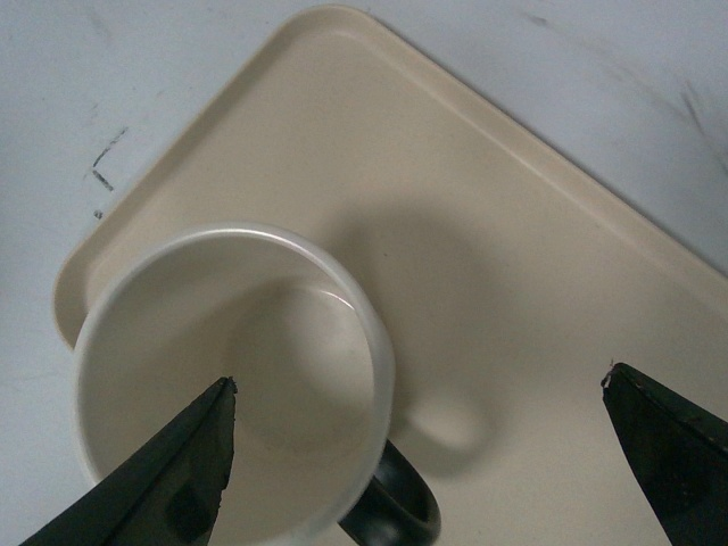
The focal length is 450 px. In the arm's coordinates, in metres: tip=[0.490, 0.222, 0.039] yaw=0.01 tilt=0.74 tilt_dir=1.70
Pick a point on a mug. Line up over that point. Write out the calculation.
Mug: at (322, 369)
Spot straight below the gripper: (405, 377)
Offset right in the image ≈ -0.039 m
Offset up in the image ≈ 0.003 m
Image right, in the arm's axes = (cos(yaw), sin(yaw)) = (cos(0.01), sin(0.01)) = (1.000, 0.010)
Image up, in the arm's axes = (-sin(yaw), cos(yaw)) = (-0.010, 1.000)
Move = offset right · image right + offset up · image up = -0.039 · (1.000, 0.010) + 0.003 · (-0.010, 1.000) = (-0.039, 0.003) m
New position = tip + move = (0.490, 0.222) + (-0.039, 0.003) = (0.451, 0.225) m
Length of the move = √((-0.039)² + 0.003²) = 0.039 m
Lined up to begin with (within 0.02 m)? 0.039 ≥ 0.02, so no
